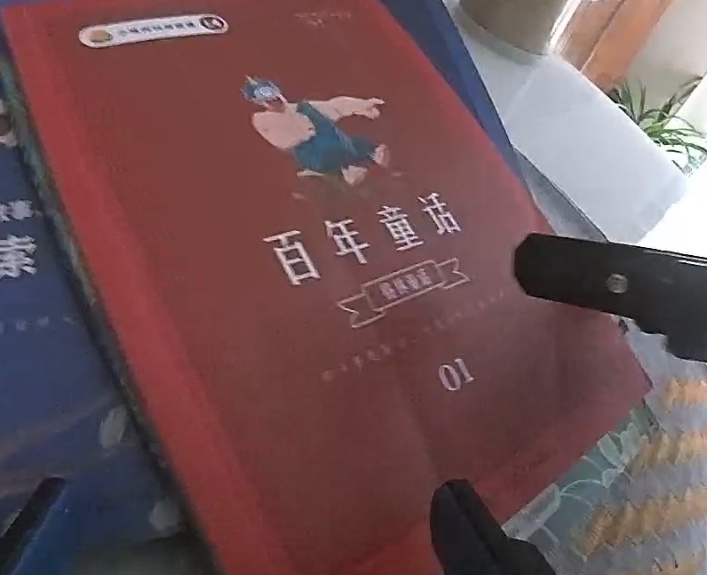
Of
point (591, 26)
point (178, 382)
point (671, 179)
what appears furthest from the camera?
point (591, 26)

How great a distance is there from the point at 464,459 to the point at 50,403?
0.360 feet

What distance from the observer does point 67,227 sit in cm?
12.7

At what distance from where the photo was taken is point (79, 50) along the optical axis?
6.06 inches

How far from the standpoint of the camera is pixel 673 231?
0.28 m

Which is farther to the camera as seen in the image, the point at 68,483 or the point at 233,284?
the point at 233,284

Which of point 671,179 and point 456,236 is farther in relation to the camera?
point 671,179

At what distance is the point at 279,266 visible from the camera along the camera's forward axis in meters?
0.15

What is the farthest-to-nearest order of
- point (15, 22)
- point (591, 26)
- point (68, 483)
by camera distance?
point (591, 26), point (15, 22), point (68, 483)

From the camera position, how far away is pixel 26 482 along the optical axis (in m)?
0.10

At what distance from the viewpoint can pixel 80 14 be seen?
0.16m

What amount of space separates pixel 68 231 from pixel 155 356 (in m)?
0.04

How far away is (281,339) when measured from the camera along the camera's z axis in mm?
137

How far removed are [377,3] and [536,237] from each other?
0.15 metres

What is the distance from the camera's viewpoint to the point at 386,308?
15.5 cm

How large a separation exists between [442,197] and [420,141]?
0.083 feet

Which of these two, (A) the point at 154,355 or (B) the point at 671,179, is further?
(B) the point at 671,179

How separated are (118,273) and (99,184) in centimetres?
2.8

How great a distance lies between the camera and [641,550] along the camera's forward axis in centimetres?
16.3

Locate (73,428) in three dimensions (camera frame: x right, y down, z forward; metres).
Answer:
(-0.065, 0.033, 0.113)

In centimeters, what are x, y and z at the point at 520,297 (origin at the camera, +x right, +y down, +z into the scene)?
(5.7, 0.2, 18.0)

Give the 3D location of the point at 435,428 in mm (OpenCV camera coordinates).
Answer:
(23, 38, 144)

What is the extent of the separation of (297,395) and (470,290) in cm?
7.0
